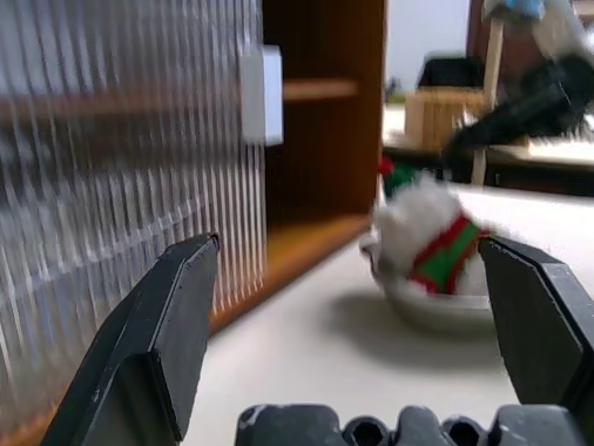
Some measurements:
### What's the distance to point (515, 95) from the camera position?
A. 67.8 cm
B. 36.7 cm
B.

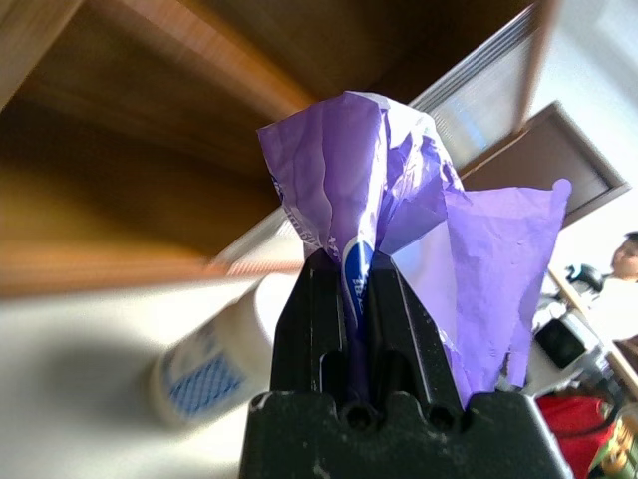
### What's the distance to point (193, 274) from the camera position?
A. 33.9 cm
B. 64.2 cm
A.

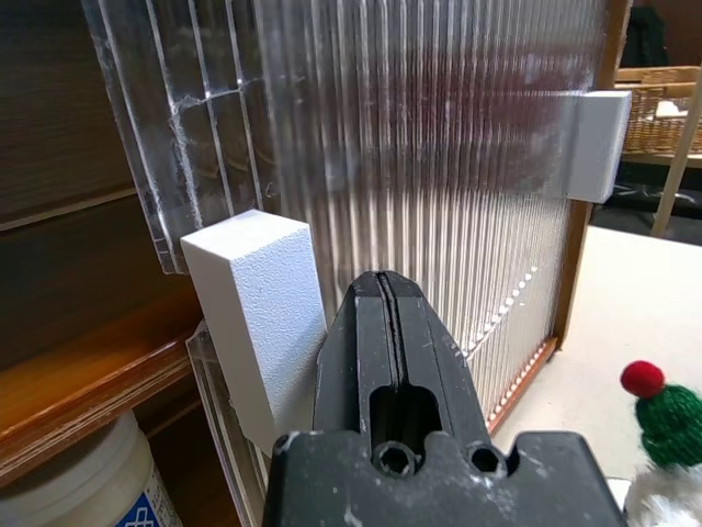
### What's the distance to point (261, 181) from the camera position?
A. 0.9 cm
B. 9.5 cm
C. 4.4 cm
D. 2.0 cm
B.

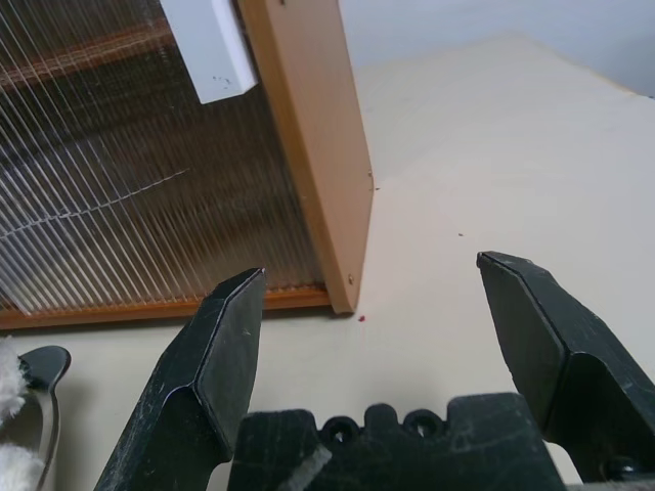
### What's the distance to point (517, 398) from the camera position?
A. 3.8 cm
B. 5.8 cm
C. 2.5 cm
B.

